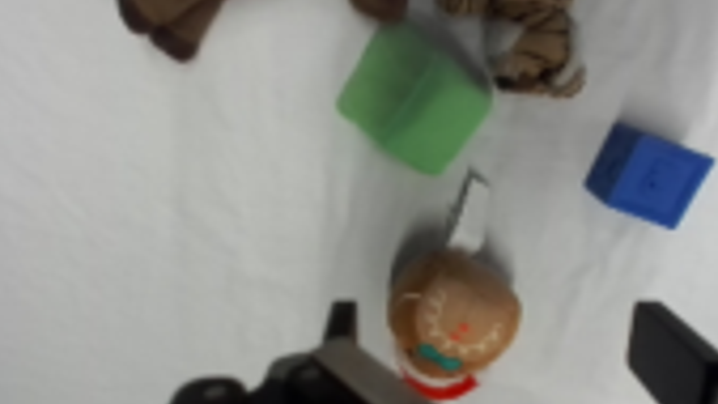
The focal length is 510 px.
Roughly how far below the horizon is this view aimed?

Approx. 73°.

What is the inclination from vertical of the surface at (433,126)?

Approx. 49°.

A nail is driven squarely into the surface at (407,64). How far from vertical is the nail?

Approx. 38°.

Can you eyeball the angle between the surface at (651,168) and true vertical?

Approx. 87°.

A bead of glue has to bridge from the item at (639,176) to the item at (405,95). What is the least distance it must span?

Approx. 8.8 centimetres.

